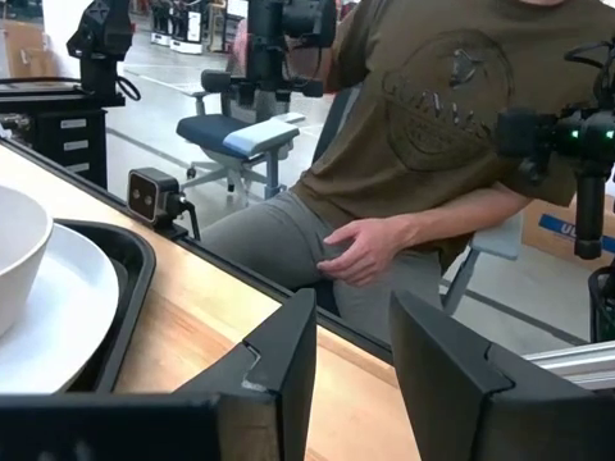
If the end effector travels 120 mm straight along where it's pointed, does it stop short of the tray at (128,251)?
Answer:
Yes
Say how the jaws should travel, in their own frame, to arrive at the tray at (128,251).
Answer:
173 mm to the left; 80 mm down; 233 mm forward
